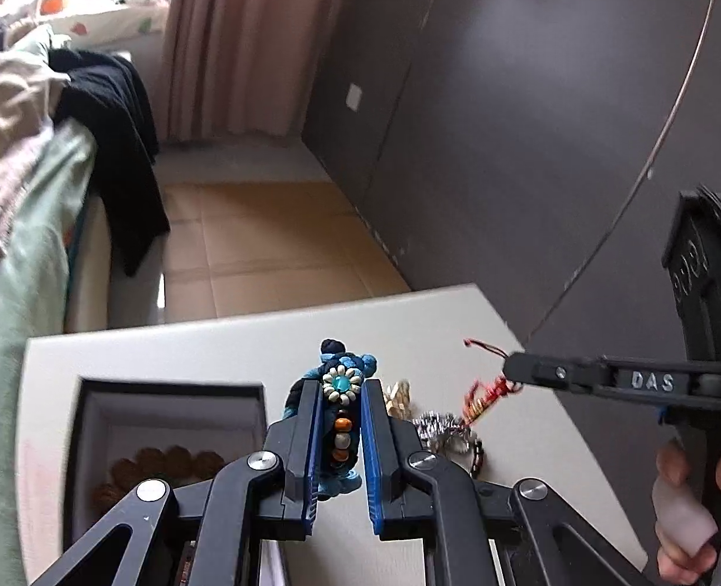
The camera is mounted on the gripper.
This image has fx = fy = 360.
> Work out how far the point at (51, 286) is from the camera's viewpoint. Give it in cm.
27.9 centimetres.
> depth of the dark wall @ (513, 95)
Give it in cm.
63.9 centimetres.
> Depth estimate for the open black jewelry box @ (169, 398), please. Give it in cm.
16.5 centimetres.
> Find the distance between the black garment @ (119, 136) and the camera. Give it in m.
0.572 metres.
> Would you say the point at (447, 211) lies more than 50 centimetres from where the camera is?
Yes.
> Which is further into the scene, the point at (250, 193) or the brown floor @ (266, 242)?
The point at (250, 193).
